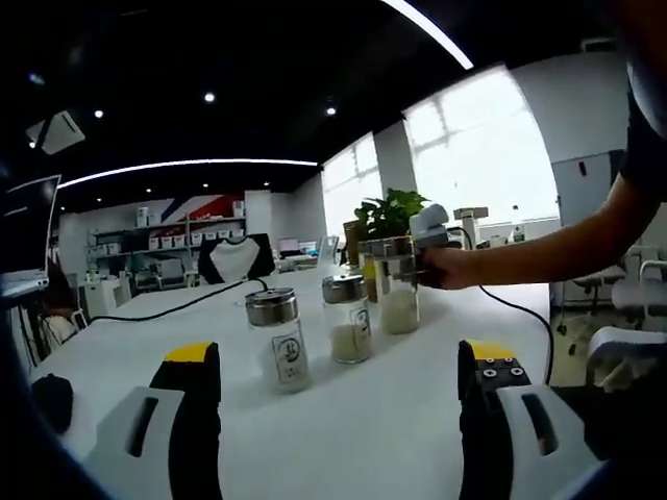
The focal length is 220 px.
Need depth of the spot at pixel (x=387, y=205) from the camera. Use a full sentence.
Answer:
The depth of the spot at pixel (x=387, y=205) is 103.2 centimetres.
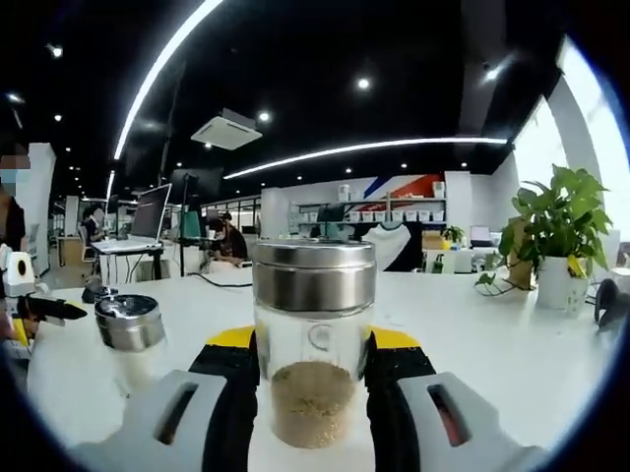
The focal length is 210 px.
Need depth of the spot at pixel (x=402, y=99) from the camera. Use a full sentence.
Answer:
The depth of the spot at pixel (x=402, y=99) is 248.8 centimetres.
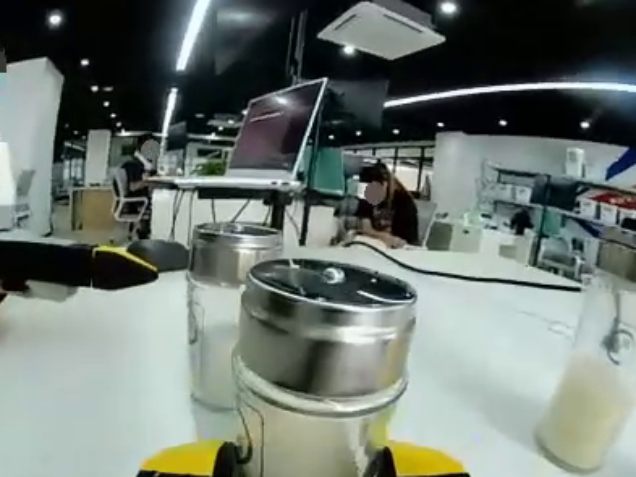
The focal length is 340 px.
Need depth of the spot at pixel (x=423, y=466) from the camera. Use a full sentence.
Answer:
The depth of the spot at pixel (x=423, y=466) is 7.6 centimetres.
